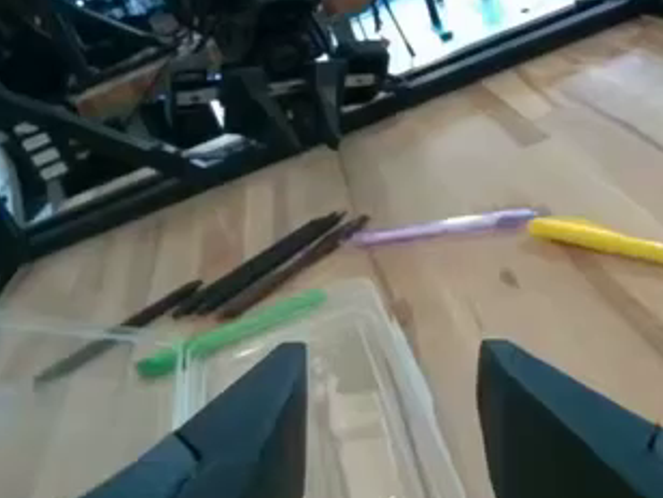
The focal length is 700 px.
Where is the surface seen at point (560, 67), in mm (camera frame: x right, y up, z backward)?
(229, 180, -698)

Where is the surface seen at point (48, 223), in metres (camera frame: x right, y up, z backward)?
(-0.306, 0.027, -0.760)

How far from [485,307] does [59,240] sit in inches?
20.52

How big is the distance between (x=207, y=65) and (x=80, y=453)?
0.293 metres

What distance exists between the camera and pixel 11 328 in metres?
0.627

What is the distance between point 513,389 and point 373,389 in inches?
11.40

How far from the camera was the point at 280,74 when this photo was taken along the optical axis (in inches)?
22.12

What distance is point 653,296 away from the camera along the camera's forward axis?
1.160 feet

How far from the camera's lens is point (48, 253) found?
0.764 meters

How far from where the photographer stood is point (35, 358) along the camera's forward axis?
558mm

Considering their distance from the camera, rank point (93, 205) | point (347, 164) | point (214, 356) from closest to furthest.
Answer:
1. point (214, 356)
2. point (347, 164)
3. point (93, 205)

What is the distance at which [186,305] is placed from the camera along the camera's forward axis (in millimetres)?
535

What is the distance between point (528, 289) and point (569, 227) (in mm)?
51

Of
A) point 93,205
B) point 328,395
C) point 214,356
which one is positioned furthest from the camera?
point 93,205

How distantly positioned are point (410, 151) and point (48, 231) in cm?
39.5

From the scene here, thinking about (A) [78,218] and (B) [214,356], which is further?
(A) [78,218]

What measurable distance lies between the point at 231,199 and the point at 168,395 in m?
0.309

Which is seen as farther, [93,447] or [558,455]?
[93,447]

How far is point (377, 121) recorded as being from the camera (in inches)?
30.07

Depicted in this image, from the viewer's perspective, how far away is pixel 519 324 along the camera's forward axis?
0.374 meters

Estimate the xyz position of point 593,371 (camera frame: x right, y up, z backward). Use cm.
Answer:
(12.3, -5.8, -32.4)

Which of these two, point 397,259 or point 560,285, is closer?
point 560,285

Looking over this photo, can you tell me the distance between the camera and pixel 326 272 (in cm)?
50.4
